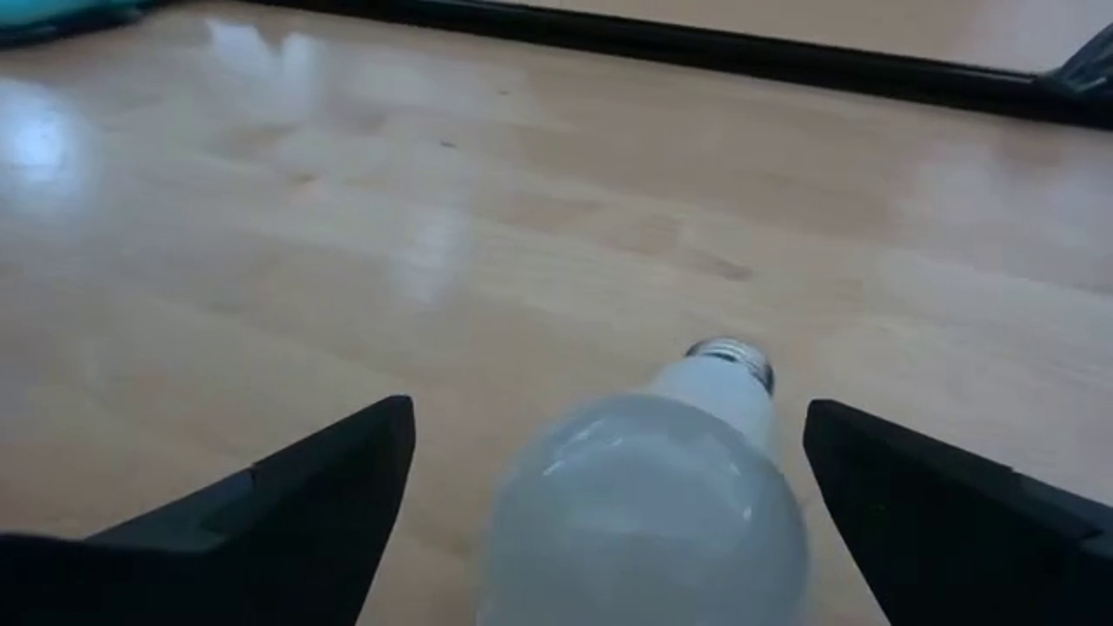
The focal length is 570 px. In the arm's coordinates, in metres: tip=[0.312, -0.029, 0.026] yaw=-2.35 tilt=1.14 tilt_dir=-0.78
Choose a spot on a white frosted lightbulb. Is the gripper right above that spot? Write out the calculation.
White frosted lightbulb: pixel (646, 508)
Spot straight below the gripper: (604, 521)
Gap right in the picture ≈ 0.002 m
Gap up in the picture ≈ -0.025 m, ignoring height (the point only appears above the landing spot because of the viewpoint)
Picture right, in the arm's axes = (cos(yaw), sin(yaw)) = (cos(-2.35), sin(-2.35)) = (-0.703, -0.711)
Picture up, in the arm's axes = (-sin(yaw), cos(yaw)) = (0.711, -0.703)
Move = gap right × picture right + gap up × picture up = 0.002 × (-0.703, -0.711) + (-0.025) × (0.711, -0.703) = (-0.019, 0.016) m
Target = tip + move = (0.312, -0.029) + (-0.019, 0.016) = (0.293, -0.013) m
Distance to move = √((-0.019)² + 0.016²) = 0.025 m
Lined up (within 0.02 m)? 0.025 ≥ 0.02, so no
